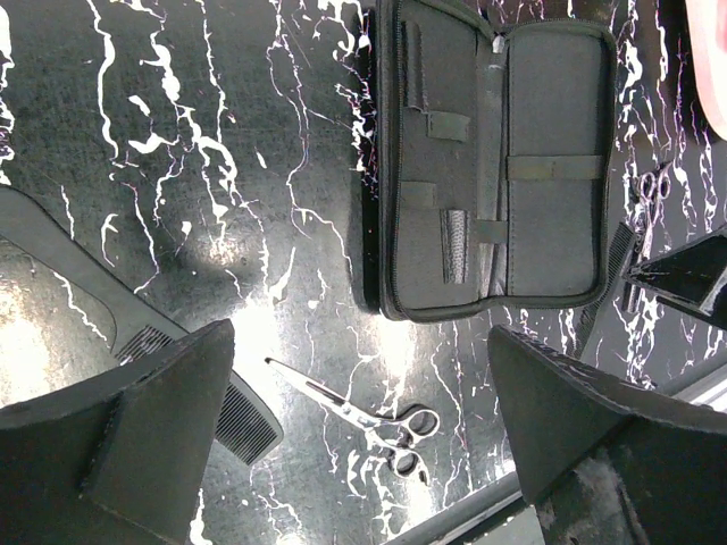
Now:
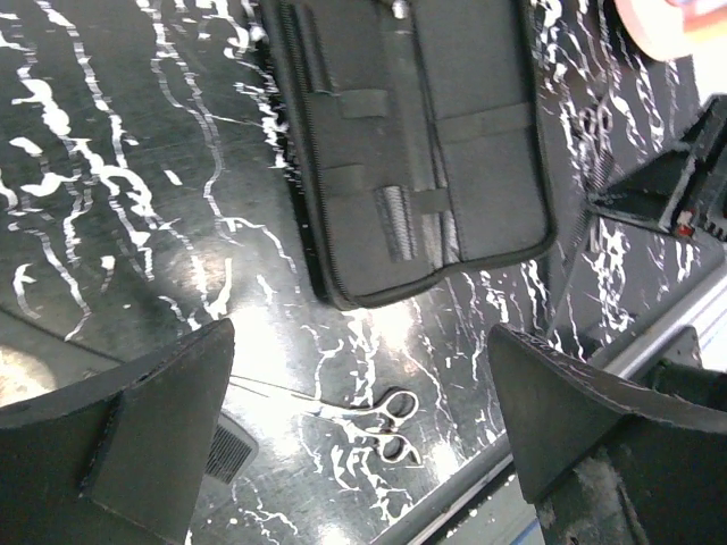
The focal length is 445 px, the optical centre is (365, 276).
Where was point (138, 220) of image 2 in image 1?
[220, 194]
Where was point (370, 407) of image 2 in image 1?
[394, 418]
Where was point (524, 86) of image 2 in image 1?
[599, 140]
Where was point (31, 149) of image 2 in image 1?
[143, 108]
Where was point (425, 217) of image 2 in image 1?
[481, 245]
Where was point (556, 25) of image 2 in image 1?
[634, 87]
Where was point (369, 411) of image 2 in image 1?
[392, 423]
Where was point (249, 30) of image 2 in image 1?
[357, 37]
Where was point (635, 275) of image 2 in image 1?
[664, 343]
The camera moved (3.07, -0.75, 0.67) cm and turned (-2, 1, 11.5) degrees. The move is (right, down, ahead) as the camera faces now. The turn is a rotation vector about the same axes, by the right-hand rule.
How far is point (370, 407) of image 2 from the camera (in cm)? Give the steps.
Same point in image 1: (394, 418)
Lens distortion: small
Corrected for the turn = (394, 418) rotated by (2, -1, -11.5) degrees = (412, 393)
Disparity in x = 412 − 370 = 42 px
Pixels from centre = 412 − 365 = 47 px
Depth = (focal length × move right − pixels from centre × move ahead) ÷ disparity = (445 × 3.07 − 47 × 0.67) ÷ 42 = (1366.15 − 31.49) ÷ 42 = 1334.66 ÷ 42 = 31.8 cm
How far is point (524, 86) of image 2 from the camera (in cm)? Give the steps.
Same point in image 1: (599, 140)
Lens distortion: small
Corrected for the turn = (599, 140) rotated by (2, -1, -11.5) degrees = (559, 81)
Disparity in x = 559 − 524 = 35 px
Pixels from centre = 559 − 365 = 194 px
Depth = (focal length × move right − pixels from centre × move ahead) ÷ disparity = (445 × 3.07 − 194 × 0.67) ÷ 35 = (1366.15 − 129.98) ÷ 35 = 1236.17 ÷ 35 = 35.3 cm
